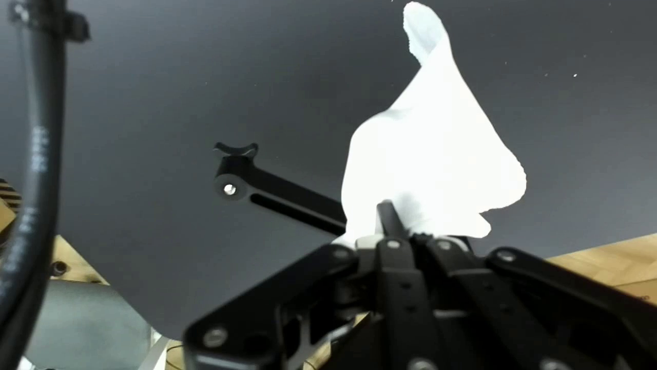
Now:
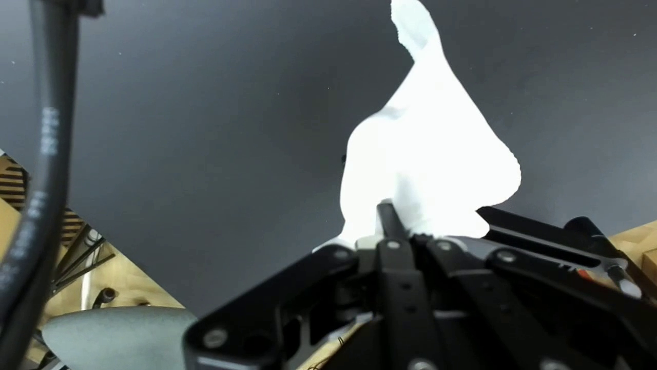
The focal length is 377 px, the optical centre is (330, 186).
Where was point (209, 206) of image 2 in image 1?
[134, 184]
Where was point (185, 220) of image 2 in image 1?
[109, 195]
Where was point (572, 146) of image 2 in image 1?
hidden
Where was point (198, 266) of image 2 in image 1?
[121, 243]
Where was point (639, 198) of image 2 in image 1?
[552, 230]
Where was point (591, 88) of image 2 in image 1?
[506, 118]
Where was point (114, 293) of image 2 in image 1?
[65, 267]
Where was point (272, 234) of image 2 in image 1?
[196, 220]
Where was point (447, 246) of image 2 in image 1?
on the gripper
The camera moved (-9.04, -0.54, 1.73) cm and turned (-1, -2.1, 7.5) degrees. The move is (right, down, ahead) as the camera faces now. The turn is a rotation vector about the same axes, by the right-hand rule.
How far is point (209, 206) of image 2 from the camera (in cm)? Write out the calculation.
In image 1: (134, 184)
Lens distortion: small
Without the rotation = (134, 184) rotated by (1, 2.1, -7.5) degrees = (152, 202)
Disparity in x = 152 - 209 = -57 px
Pixels from centre = 152 - 330 = -178 px
Depth = (focal length · move right - pixels from centre · move ahead) / disparity = (377 · (-9.04) - (-178) · 1.73) / (-57) = (-3408.08 - (-307.94)) / (-57) = -3100.14 / (-57) = 54.4 cm
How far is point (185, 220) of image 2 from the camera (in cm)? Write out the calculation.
In image 1: (109, 195)
Lens distortion: small
Without the rotation = (109, 195) rotated by (1, 2.1, -7.5) degrees = (130, 216)
Disparity in x = 130 - 185 = -55 px
Pixels from centre = 130 - 330 = -200 px
Depth = (focal length · move right - pixels from centre · move ahead) / disparity = (377 · (-9.04) - (-200) · 1.73) / (-55) = (-3408.08 - (-346)) / (-55) = -3062.08 / (-55) = 55.7 cm
